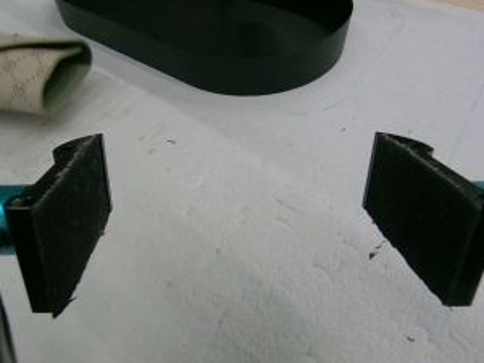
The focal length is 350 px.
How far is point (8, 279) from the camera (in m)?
0.167
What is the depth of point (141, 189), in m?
0.197
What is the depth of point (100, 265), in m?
0.169
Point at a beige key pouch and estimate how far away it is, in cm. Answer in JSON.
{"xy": [13, 73], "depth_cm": 20.9}
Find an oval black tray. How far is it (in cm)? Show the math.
Location: (244, 37)
Opposite edges: (91, 37), (344, 37)
Apparent size = 344 - 91 = 253 px
Real size ~ 20.9 cm
Distance from the camera = focal length * real size / apparent size = 350 * 20.9 / 253 = 28.9 cm
